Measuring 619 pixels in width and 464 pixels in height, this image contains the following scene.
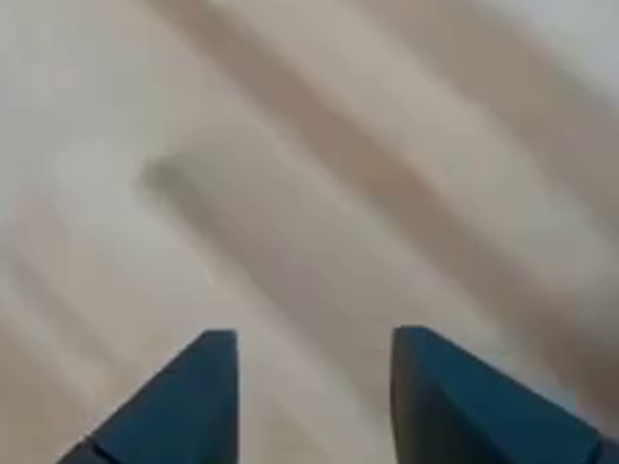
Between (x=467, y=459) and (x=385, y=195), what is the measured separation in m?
0.19

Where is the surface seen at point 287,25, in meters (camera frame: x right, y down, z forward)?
(-0.007, -0.064, 0.273)

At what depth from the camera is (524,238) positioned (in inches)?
10.50

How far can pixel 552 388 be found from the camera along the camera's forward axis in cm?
26.1

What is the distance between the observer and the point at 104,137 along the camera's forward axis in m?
0.27

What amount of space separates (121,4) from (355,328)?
124 mm

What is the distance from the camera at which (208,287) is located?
26.2 centimetres

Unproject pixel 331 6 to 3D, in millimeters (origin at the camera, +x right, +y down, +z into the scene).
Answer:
(6, -70, 274)

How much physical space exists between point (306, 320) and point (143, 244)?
0.177 ft

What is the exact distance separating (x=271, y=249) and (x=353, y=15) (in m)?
0.08

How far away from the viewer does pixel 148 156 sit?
0.27 meters

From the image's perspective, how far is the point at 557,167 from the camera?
270 millimetres

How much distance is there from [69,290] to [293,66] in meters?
0.10

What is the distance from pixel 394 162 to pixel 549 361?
0.07 m

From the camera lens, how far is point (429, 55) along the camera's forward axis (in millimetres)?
273

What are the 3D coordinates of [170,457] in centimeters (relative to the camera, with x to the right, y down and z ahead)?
(-1.1, 1.8, 7.1)

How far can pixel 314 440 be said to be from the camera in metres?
0.26

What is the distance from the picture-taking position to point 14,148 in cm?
26.5
